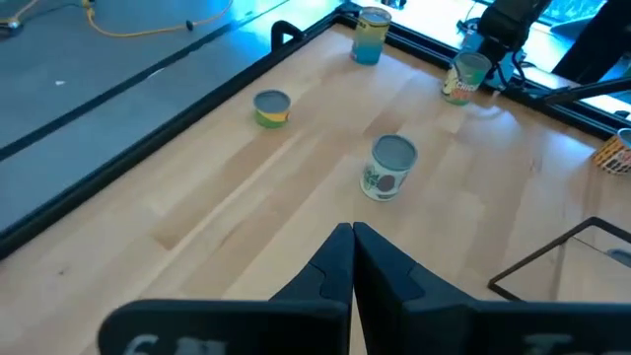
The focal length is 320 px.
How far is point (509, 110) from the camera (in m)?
0.669
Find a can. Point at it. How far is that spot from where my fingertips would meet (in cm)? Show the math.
Where the fingertips would meet: pixel (347, 236), depth ≈ 11.0 cm
Can: pixel (373, 23), depth ≈ 63.8 cm
Ahead = object depth − fingertip depth = 63.8 − 11.0 = 52.8 cm
Right of the fingertips ≈ 10.0 cm
Down from the fingertips ≈ -33.6 cm
Distance = √(ahead² + right² + down²) = √(52.8² + 10.0² + (-33.6)²) = 63.4 cm
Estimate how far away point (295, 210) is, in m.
0.469
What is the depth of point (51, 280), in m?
0.375
